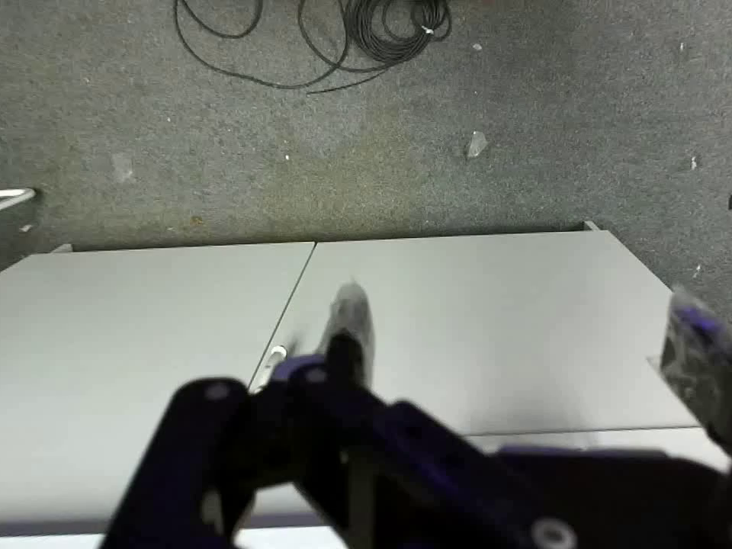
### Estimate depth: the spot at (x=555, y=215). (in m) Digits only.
1.060

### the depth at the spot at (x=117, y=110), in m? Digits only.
1.080

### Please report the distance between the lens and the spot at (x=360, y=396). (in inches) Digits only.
4.2

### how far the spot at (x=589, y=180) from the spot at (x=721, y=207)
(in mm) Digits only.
265

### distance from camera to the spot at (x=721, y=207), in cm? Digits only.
102.9

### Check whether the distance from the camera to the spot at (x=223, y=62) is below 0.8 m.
No.

